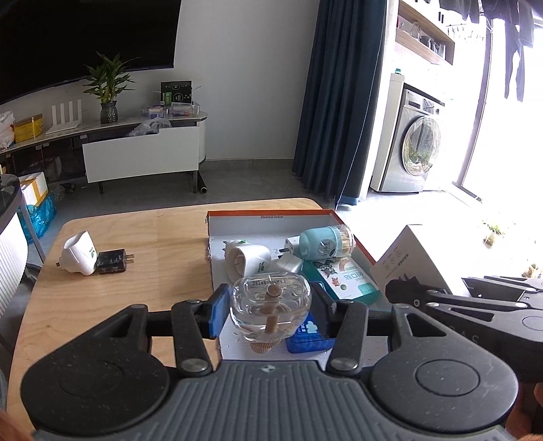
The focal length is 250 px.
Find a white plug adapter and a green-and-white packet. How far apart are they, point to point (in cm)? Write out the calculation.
White plug adapter: at (247, 263), depth: about 31.1 cm
Green-and-white packet: at (345, 279), depth: about 32.2 cm
Gap in the image plane: about 13.1 cm
Depth gap = 32.2 - 31.1 = 1.1 cm
Total distance = sqrt(gap in the image plane^2 + depth gap^2) = sqrt(13.1^2 + 1.1^2) = 13.1 cm
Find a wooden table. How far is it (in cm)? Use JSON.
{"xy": [152, 257], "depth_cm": 36.6}
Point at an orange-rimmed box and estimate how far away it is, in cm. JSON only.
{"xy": [271, 213], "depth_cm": 43.0}
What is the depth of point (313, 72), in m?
1.355
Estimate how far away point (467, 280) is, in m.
0.136
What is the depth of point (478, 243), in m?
1.380
